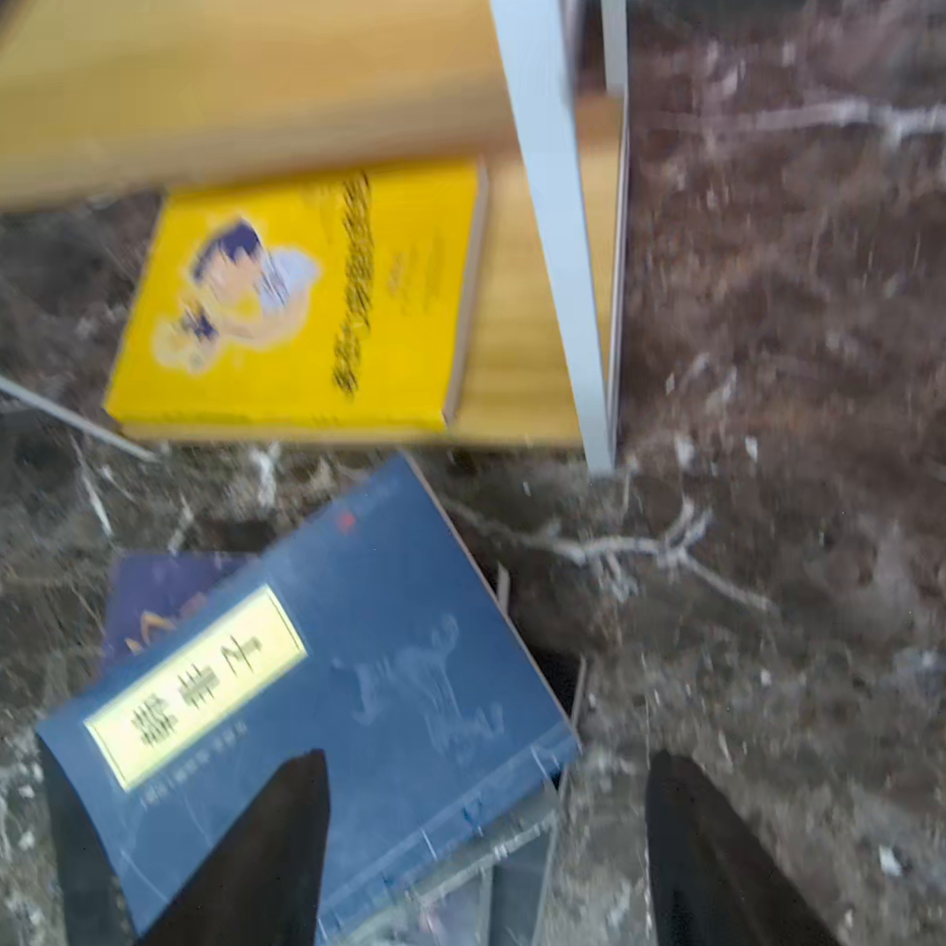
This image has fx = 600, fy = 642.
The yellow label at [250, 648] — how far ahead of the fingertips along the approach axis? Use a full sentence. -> Moving straight along its axis, the tool tip reaches the level of the yellow label at [250, 648] after 126 mm.
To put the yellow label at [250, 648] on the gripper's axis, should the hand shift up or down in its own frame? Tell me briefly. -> Go down.
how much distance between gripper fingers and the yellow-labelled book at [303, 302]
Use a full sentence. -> The straight-line distance between the gripper tips and the yellow-labelled book at [303, 302] is 277 mm.
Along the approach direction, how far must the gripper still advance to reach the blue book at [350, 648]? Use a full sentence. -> The fingertips would draw even with the blue book at [350, 648] after a forward move of 122 mm.
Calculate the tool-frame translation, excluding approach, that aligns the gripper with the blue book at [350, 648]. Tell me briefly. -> Shift 55 mm left and 92 mm down.
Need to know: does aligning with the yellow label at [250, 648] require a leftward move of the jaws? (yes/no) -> yes
